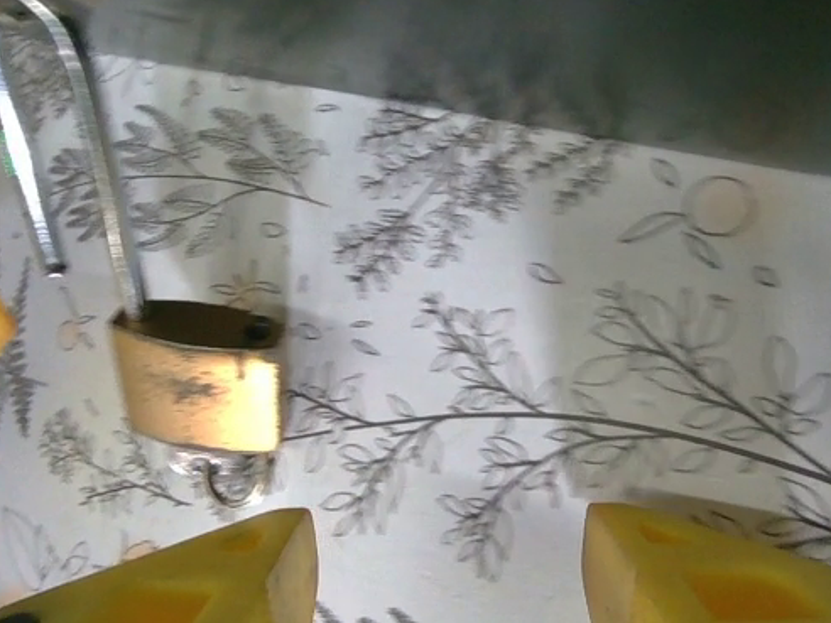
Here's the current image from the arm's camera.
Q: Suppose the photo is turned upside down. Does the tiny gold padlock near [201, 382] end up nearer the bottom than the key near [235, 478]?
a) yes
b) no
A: a
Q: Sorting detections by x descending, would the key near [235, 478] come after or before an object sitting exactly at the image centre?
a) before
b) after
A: b
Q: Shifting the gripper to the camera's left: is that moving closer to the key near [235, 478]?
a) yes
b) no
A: a
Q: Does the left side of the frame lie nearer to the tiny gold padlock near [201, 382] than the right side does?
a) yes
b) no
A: a
